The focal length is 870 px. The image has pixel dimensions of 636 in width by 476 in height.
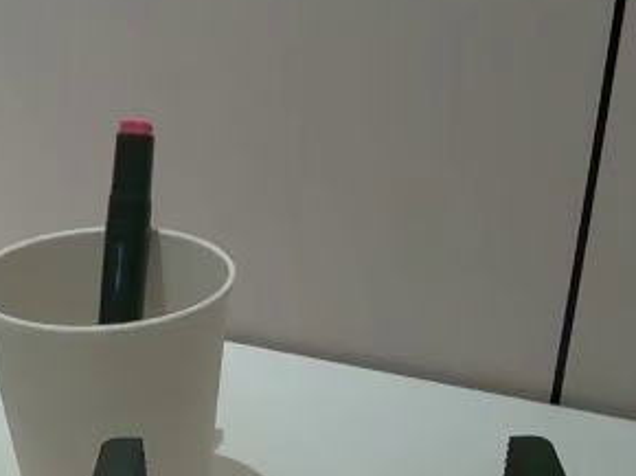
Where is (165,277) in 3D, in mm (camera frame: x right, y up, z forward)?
(-58, -15, 324)

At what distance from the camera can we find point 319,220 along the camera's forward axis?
44.9cm

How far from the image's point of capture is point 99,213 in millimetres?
492

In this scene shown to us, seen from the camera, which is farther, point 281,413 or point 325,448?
point 281,413

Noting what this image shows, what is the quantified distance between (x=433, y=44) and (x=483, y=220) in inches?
3.40

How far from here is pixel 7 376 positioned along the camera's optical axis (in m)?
0.261

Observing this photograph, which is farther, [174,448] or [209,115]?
[209,115]

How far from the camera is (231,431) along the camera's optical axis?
0.400m

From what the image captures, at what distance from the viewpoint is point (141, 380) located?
25.7cm

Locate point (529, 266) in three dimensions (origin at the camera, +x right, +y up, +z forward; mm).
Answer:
(102, -14, 421)

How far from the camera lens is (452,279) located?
43.6cm

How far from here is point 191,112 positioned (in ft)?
1.482

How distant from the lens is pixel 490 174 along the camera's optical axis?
1.354 ft

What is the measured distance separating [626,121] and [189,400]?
0.759 feet

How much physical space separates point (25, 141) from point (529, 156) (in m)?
0.281

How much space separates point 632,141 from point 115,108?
26.1 centimetres

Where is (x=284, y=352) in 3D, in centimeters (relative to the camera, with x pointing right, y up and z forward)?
(-1.9, -6.4, 47.9)

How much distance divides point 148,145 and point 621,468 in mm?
250

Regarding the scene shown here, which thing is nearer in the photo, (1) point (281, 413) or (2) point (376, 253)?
(1) point (281, 413)

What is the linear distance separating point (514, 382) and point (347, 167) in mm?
140

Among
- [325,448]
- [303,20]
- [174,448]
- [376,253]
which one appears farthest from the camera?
[376,253]

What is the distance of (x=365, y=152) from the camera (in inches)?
16.87

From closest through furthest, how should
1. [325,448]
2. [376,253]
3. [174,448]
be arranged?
[174,448] < [325,448] < [376,253]
